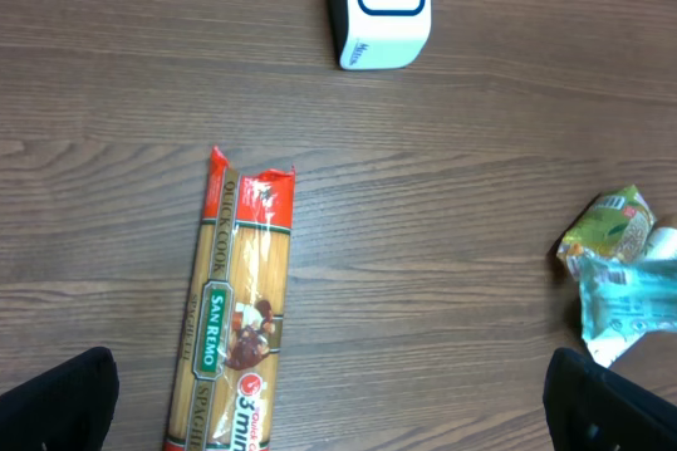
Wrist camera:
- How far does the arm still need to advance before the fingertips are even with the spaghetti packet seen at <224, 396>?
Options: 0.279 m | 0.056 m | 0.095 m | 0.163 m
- 0.163 m
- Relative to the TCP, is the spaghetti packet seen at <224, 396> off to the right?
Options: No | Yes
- No
